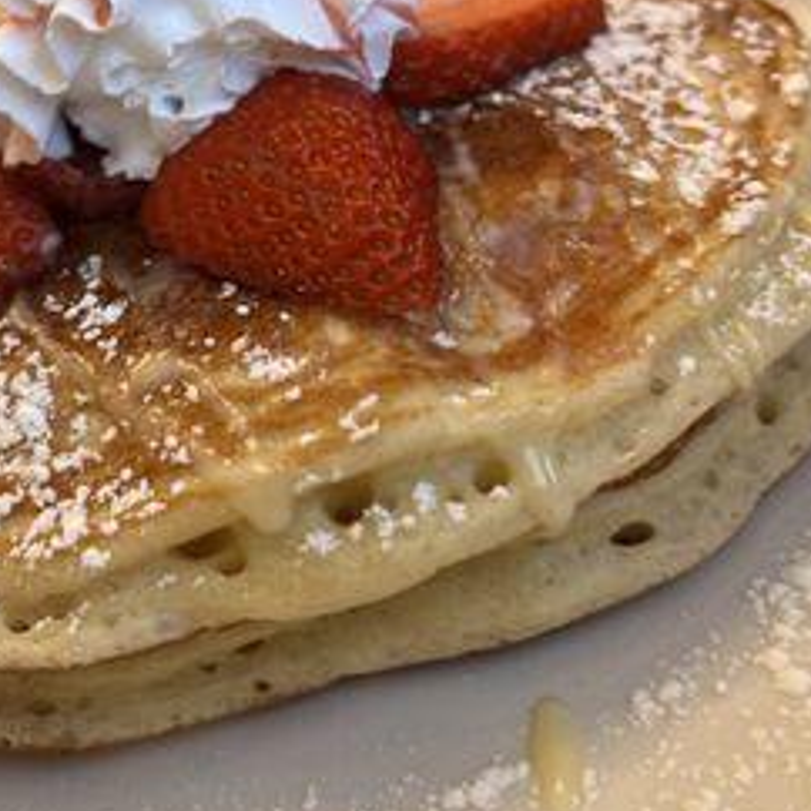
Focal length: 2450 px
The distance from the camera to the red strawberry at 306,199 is 26 centimetres.
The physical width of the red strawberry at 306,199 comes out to 3 centimetres.
